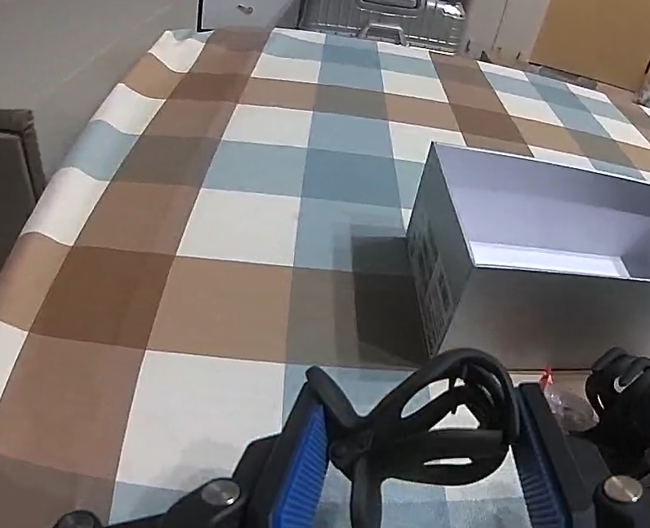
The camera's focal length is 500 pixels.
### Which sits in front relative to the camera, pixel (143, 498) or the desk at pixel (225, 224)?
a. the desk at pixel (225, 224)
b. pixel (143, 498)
b

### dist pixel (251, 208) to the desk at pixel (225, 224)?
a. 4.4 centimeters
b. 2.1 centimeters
b

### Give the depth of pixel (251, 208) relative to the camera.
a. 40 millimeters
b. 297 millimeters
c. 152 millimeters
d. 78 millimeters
b

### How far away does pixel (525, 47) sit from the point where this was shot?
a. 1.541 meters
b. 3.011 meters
a

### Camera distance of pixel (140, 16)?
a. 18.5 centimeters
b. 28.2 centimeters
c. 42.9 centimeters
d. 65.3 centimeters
c

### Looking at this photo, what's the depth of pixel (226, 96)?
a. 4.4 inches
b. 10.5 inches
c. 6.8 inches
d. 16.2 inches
d

